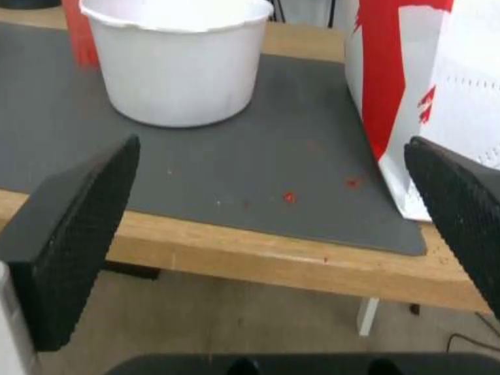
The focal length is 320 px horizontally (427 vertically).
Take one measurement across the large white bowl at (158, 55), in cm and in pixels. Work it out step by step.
Physical size ≈ 18.3 cm
Edge pixels: (97, 55), (259, 55)
Apparent size = 259 - 97 = 162 px
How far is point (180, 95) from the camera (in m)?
0.342
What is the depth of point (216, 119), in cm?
37.3
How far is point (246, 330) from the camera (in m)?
1.035
